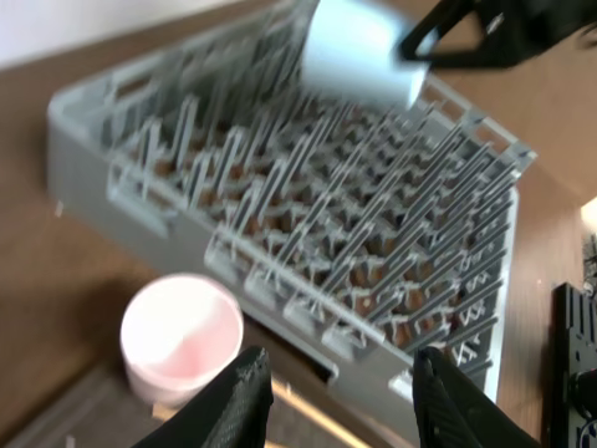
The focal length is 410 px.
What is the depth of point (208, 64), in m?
0.482
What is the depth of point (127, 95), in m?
0.413
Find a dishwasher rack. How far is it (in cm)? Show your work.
Pixel: (274, 187)
Endpoints: (130, 61), (503, 318)
Apparent size = √((503 - 130)² + (318 - 61)²) = 453 px
True size ≈ 49.7 cm
Distance = focal length · true size / apparent size = 410 · 49.7 / 453 = 45.0 cm
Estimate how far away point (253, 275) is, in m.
0.338
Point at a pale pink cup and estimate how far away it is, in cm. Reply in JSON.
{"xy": [183, 316], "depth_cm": 31.0}
